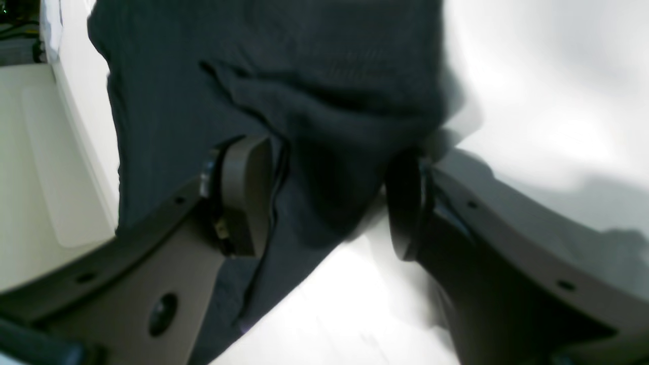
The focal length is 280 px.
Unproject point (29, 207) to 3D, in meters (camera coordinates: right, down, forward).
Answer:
(-0.701, 0.059, 0.647)

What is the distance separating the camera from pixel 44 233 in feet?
2.11

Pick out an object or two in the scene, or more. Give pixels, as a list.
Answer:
- T-shirt [284,65]

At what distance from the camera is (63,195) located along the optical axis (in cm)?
69.1

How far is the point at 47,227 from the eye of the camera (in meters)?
0.65

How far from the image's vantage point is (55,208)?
26.49 inches

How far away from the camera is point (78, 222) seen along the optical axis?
0.69m

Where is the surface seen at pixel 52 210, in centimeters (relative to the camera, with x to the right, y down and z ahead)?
(-66.5, 6.8, 67.0)

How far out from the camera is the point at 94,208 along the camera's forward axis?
0.72m

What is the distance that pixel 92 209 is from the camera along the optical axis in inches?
28.09

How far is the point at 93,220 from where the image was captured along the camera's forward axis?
70.7 centimetres
